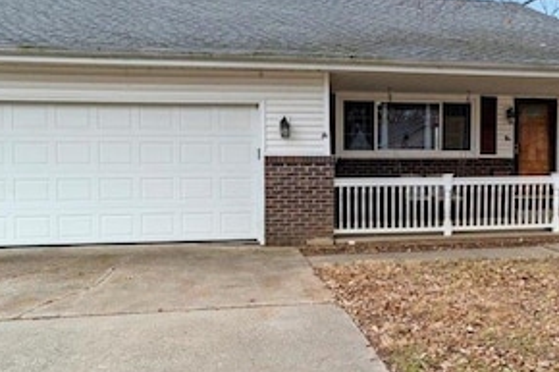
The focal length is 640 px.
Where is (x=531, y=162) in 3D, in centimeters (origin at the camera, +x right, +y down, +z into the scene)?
(493, -45, 1198)

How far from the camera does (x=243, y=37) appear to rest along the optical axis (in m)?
9.17

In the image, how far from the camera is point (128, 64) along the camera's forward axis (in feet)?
27.6

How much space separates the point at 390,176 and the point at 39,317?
7.31 metres

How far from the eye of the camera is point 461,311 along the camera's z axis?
17.7ft

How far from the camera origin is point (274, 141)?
9.01m

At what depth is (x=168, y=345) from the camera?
15.4 ft

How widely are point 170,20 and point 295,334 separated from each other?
21.4ft

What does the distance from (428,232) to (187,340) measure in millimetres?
5714

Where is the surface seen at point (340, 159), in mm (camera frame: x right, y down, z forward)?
(1131, -490, 11446)

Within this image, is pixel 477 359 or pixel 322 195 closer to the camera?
pixel 477 359

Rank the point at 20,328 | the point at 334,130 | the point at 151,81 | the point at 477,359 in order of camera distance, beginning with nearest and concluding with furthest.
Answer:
the point at 477,359 < the point at 20,328 < the point at 151,81 < the point at 334,130

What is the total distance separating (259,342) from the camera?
15.5 ft

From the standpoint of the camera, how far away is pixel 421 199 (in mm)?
9866

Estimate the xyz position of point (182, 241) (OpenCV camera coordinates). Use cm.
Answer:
(-135, 79, 922)

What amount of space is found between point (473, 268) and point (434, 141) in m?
4.80

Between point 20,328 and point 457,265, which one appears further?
point 457,265

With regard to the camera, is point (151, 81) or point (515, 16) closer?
point (151, 81)

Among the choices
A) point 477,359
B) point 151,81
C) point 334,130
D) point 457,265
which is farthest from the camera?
point 334,130

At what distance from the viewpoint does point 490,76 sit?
8765 millimetres

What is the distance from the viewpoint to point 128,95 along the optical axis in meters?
8.85

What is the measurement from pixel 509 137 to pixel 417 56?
13.5ft

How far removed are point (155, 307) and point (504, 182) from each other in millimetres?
5921
